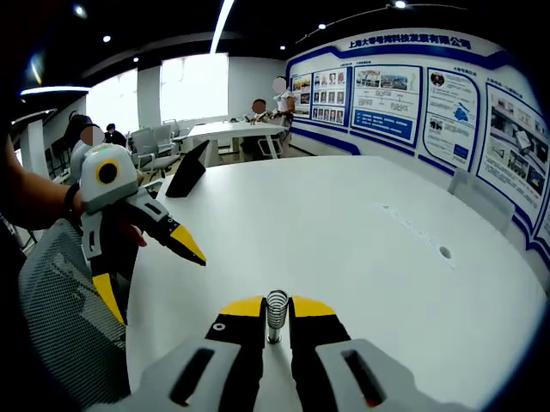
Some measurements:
**camera to the point at 271,70 distance pls
Tell me briefly.**
Approximately 143.3 in.

**If you stretched a string from the point at 155,271 straight to the point at 204,90, how long would it be? Tell me briefly.**
Approximately 180.4 in.

**Taking the point at 354,148 as the reference, how far behind it is the point at 204,90 in depth? Answer in a sentence.**
The point at 204,90 is farther by 29.9 in.

**Say the depth of the point at 155,271. Answer in a sentence.**
That's 9.2 in.

**How far back from the lens is the point at 144,207? Answer in a sentence.**
It's 6.5 in away.

**the point at 143,291 or the point at 152,241 nearer to camera
Answer in a sentence.**
The point at 143,291 is closer.

**Distance of the point at 143,291 relative to the point at 144,207? Tell me briefly.**
Straight line: 5.5 in.

